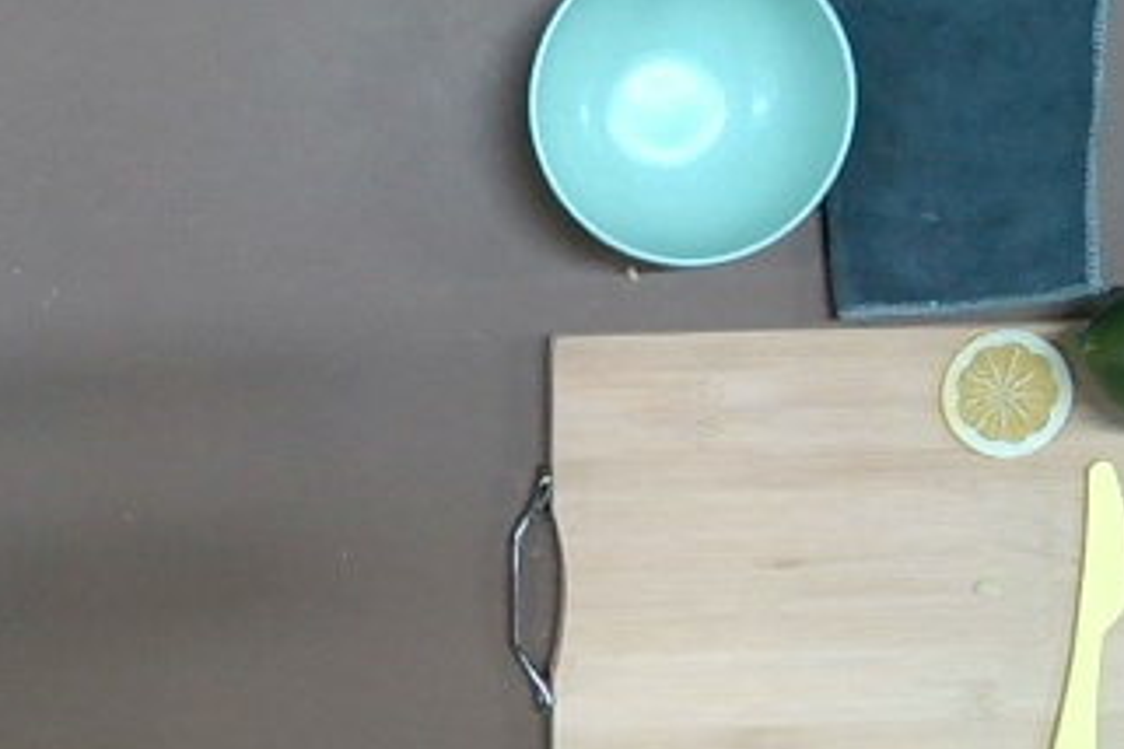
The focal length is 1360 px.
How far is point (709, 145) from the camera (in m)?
0.589
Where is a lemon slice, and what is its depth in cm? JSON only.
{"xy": [1010, 390], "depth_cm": 60.5}
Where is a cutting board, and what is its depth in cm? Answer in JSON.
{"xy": [817, 600], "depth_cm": 62.0}
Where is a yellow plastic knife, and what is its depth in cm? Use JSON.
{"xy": [1104, 586], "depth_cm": 61.8}
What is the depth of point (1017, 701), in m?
0.627
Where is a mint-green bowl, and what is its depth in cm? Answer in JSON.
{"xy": [691, 68], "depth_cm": 58.4}
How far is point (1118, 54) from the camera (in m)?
0.599
